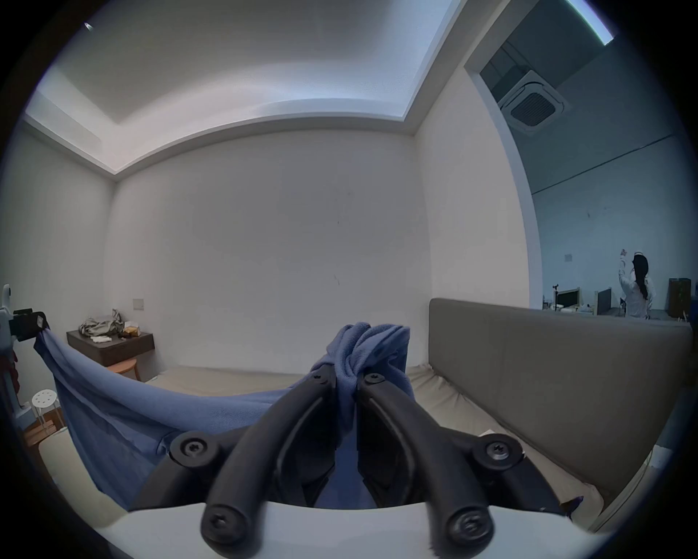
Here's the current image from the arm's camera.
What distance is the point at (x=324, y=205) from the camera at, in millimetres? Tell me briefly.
The distance between the lens and the point at (x=324, y=205) is 1366 millimetres.
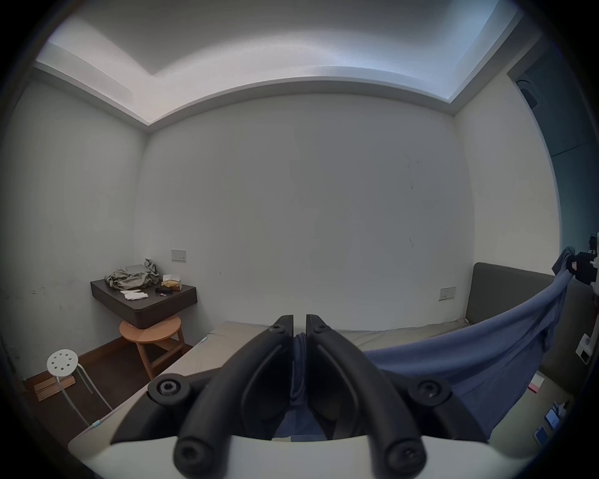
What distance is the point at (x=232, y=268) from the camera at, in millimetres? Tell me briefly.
The distance between the lens and the point at (x=232, y=268) is 1214 millimetres.
